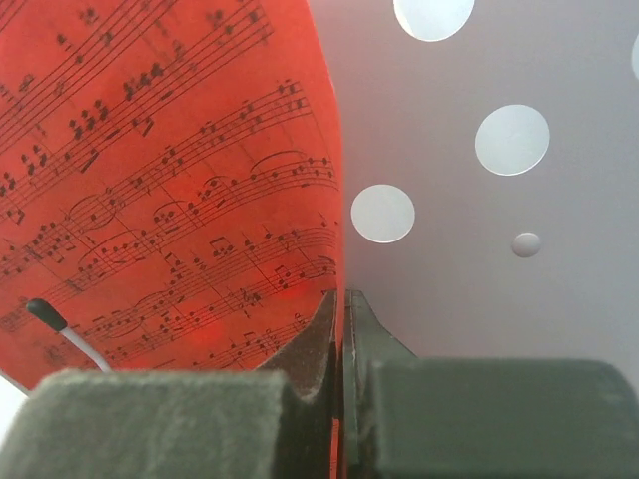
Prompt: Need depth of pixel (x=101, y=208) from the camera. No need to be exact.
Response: Around 145 mm.

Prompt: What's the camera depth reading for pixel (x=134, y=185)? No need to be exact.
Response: Around 139 mm.

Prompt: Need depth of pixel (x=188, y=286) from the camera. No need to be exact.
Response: Around 156 mm.

